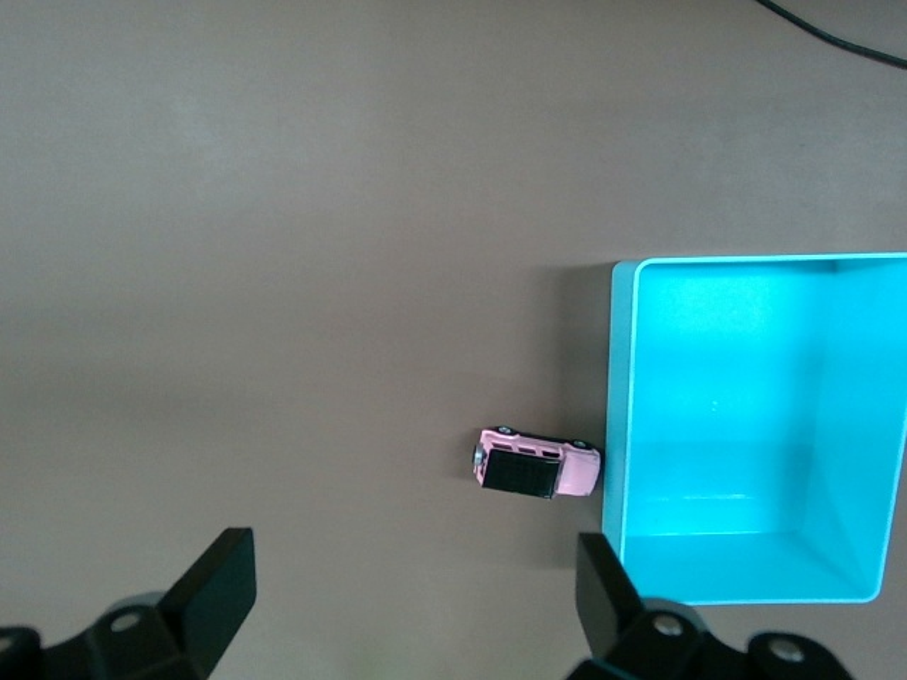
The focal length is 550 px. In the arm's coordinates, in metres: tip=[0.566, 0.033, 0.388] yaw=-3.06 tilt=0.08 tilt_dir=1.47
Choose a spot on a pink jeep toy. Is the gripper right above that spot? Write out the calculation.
Pink jeep toy: pixel (515, 461)
Spot straight below the gripper: (447, 326)
Gap right in the picture: about 0.064 m
Gap up in the picture: about -0.128 m
Picture right, in the arm's axes = (cos(yaw), sin(yaw)) = (cos(-3.06), sin(-3.06)) = (-0.997, -0.082)
Picture up, in the arm's axes = (-sin(yaw), cos(yaw)) = (0.082, -0.997)
Move = gap right * picture right + gap up * picture up = 0.064 * (-0.997, -0.082) + (-0.128) * (0.082, -0.997) = (-0.074, 0.122) m
Target = tip + move = (0.566, 0.033) + (-0.074, 0.122) = (0.492, 0.155) m
Length of the move = sqrt((-0.074)^2 + 0.122^2) = 0.143 m
Lined up (within 0.02 m)? 0.143 >= 0.02, so no
